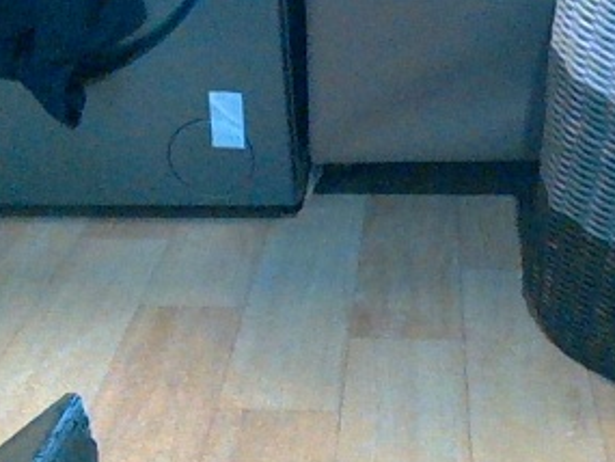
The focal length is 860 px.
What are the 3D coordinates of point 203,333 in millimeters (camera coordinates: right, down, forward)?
(-117, 117, 994)

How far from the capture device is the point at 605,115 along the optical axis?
2.518 ft

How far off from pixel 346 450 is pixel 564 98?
40.2cm

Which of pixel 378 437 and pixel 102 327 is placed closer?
pixel 378 437

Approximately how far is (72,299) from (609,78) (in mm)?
669

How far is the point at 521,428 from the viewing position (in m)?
0.850

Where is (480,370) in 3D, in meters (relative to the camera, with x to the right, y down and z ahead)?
(0.187, 0.150, 0.922)

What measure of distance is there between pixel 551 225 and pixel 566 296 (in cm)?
7.8

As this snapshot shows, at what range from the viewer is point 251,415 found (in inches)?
34.84

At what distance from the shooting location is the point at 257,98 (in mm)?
1059

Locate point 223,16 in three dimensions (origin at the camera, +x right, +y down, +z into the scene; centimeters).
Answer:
(-9.6, -24.9, 100.0)

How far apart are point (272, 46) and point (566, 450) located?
1.827 feet

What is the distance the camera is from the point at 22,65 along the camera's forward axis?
3.357 ft

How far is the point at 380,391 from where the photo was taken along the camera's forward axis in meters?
0.905

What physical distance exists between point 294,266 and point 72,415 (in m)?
0.988

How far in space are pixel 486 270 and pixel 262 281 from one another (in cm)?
27.8

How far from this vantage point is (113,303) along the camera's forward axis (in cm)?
104.5

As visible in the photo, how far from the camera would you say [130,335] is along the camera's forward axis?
99.7 cm

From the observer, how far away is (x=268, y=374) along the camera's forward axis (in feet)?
3.070
